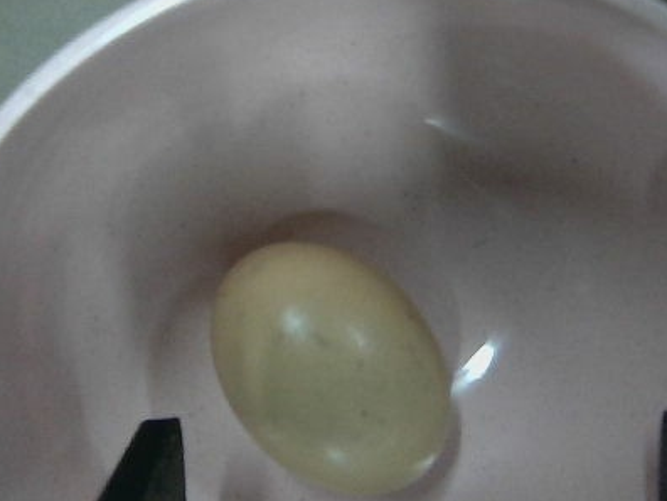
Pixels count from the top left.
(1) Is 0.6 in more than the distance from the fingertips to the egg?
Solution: No.
